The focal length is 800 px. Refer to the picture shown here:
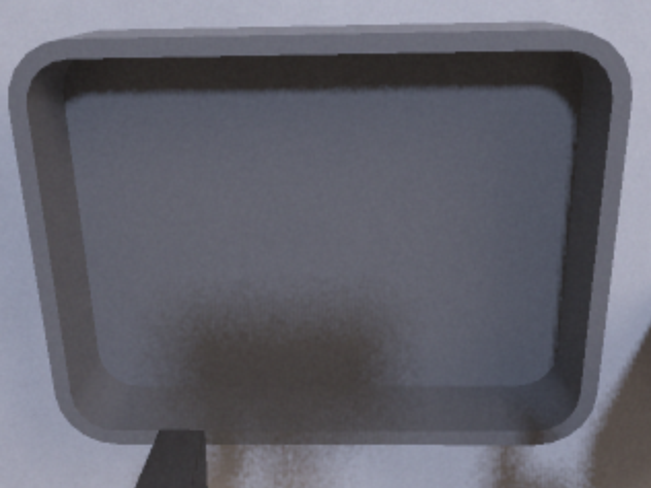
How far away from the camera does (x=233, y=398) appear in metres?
0.226

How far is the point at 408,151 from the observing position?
0.209m

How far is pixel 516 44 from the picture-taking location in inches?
6.92

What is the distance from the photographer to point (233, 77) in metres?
0.204

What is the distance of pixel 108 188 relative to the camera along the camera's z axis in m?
0.215

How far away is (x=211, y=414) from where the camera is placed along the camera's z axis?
21.8 centimetres

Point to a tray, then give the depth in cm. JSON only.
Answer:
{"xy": [324, 229], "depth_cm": 21.7}

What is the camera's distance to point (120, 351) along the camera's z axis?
0.757 feet

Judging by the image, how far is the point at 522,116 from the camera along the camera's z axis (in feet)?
0.673
